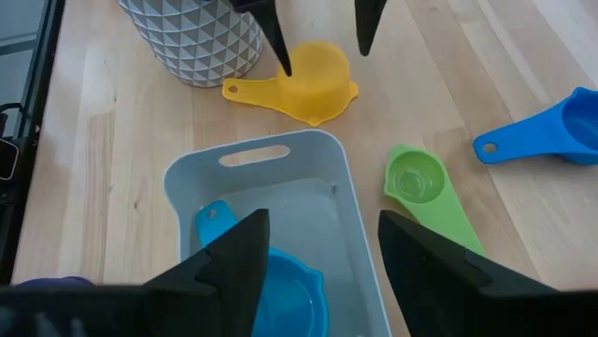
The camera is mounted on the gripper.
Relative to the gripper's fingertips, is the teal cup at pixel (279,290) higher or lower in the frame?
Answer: The teal cup at pixel (279,290) is lower in the frame.
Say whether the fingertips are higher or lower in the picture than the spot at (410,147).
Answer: In the picture, the fingertips appear lower than the spot at (410,147).
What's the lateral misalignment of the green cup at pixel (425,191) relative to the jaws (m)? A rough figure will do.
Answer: 0.10 m to the right, more or less.
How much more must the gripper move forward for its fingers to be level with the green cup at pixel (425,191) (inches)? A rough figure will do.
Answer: 6 in.
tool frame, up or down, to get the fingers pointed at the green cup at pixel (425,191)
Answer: Move down.
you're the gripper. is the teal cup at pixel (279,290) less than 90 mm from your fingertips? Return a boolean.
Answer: False
